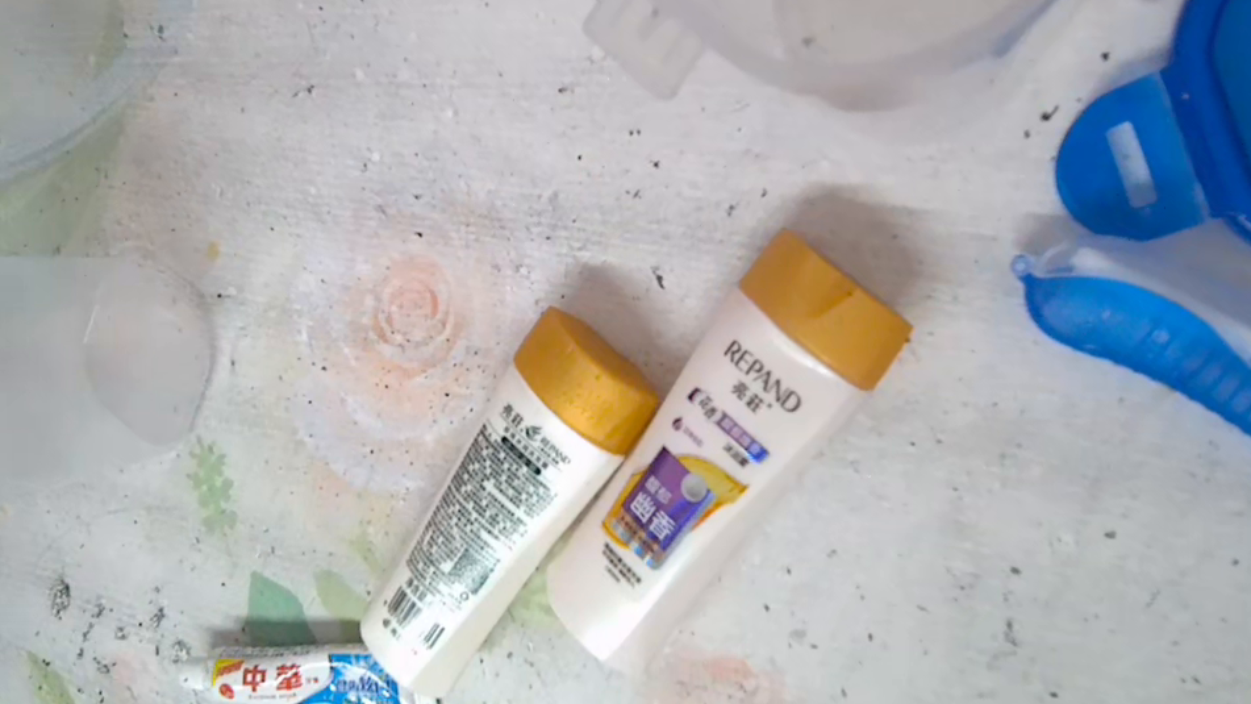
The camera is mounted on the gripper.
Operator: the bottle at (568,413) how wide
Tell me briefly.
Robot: That'd be about 1.4 inches.
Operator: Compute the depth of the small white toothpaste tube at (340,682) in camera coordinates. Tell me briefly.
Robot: 12.3 inches, roughly.
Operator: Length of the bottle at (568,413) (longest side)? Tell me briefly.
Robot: Estimated 4.8 inches.
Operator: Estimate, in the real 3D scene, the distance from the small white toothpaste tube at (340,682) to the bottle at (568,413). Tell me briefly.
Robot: It's about 5.4 inches.
